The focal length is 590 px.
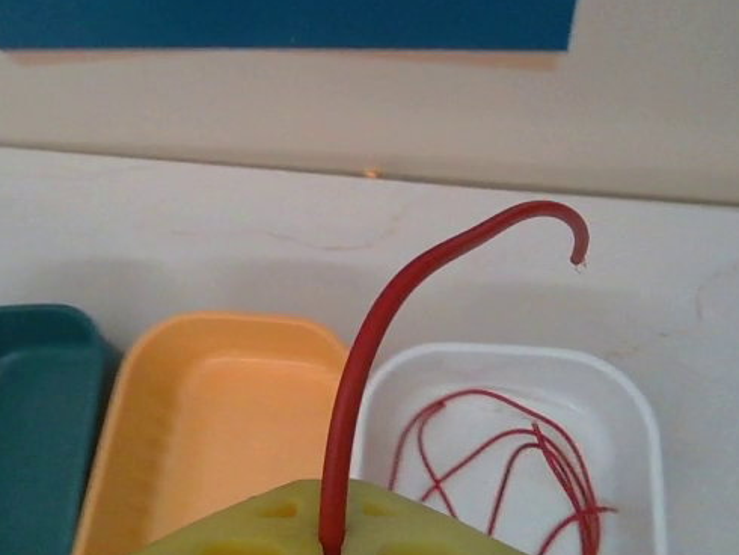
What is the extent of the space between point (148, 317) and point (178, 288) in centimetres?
3.4

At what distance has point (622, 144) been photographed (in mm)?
413

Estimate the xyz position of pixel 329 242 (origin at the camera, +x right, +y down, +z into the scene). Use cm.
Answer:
(-3.2, -2.8, 47.4)

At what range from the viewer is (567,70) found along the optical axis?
1.189 ft

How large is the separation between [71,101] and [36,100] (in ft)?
0.119

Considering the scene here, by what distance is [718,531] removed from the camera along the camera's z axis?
35.4cm

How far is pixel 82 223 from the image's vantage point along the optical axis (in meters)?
0.523

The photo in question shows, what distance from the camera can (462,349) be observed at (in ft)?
1.168

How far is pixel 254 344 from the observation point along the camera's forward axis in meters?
0.427

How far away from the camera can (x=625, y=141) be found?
0.410 meters

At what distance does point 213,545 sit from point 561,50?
34.9 centimetres

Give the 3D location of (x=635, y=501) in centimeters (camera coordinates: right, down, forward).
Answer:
(14.9, 12.6, 33.8)

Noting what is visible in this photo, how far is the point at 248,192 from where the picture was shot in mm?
506

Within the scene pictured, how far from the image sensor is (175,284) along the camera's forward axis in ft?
1.582

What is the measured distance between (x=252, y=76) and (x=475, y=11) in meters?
0.164

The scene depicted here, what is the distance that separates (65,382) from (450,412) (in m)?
0.305

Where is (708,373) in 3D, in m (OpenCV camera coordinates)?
(0.215, 0.061, 0.391)

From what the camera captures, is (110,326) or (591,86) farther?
(110,326)

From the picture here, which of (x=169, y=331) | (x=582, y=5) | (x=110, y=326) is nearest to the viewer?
(x=582, y=5)

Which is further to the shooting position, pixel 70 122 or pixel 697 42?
pixel 70 122

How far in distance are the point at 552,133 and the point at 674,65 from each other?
87 mm

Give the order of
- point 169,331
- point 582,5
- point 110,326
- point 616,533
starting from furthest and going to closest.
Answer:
point 110,326 > point 169,331 > point 616,533 > point 582,5
